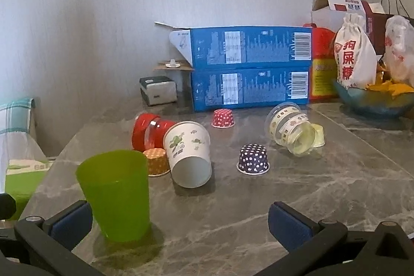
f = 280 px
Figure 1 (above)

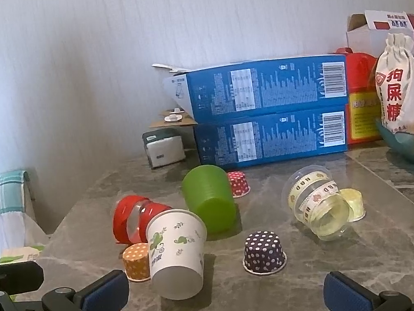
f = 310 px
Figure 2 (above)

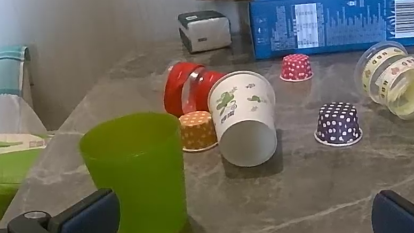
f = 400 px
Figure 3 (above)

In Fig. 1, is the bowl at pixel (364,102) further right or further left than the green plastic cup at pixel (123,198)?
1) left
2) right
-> 2
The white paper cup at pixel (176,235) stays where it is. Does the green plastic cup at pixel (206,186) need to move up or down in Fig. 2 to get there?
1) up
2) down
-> 2
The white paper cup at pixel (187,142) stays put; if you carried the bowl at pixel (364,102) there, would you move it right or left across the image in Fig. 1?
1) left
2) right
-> 1
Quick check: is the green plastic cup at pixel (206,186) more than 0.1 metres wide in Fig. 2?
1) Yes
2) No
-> 2
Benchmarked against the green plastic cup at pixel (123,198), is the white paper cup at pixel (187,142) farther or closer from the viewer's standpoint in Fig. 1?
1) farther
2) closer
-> 1
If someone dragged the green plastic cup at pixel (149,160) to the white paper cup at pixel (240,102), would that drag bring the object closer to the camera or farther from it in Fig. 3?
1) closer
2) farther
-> 2
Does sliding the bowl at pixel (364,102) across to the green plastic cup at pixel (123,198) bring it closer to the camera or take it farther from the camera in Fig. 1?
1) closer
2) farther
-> 1
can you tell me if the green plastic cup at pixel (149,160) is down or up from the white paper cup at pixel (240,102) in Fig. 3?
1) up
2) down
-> 2
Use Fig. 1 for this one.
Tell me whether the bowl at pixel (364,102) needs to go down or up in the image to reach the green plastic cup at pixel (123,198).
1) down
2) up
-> 1
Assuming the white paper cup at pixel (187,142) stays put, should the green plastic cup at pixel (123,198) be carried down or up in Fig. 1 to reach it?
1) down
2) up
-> 2
